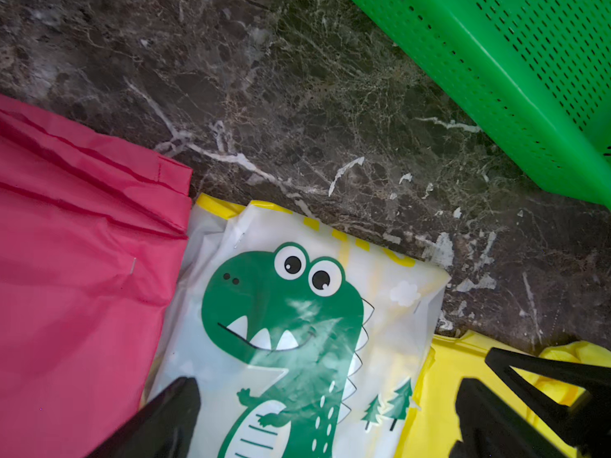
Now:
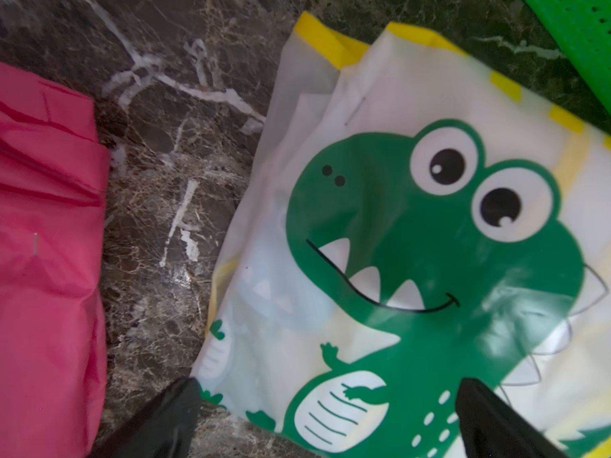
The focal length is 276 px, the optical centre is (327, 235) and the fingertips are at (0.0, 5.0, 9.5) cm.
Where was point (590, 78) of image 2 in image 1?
[501, 146]
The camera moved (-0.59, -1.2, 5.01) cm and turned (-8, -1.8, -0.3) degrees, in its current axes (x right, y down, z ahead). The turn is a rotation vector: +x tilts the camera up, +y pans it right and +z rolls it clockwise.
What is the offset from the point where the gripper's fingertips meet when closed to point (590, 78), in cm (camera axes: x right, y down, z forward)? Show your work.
In image 1: (501, 146)
Lens distortion: small
Corrected for the turn = (501, 146) rotated by (8, 1.8, 0.3) degrees = (525, 100)
Parallax in x = 525 - 590 = -65 px
Pixels from centre = 525 - 327 = 198 px
Depth = (focal length * move right - pixels from centre * move ahead) / parallax = (276 * (-0.59) - 198 * 5.01) / (-65) = (-162.84 - 991.98) / (-65) = -1154.82 / (-65) = 17.8 cm
Right of the camera ~ 17.0 cm
Down from the camera ~ -9.5 cm
From the fingertips = (right, down, depth) - fingertips = (17.0, -9.5, 17.8) - (0.0, 5.0, 9.5) = (17.0, -14.5, 8.3) cm
Between the fingers? no
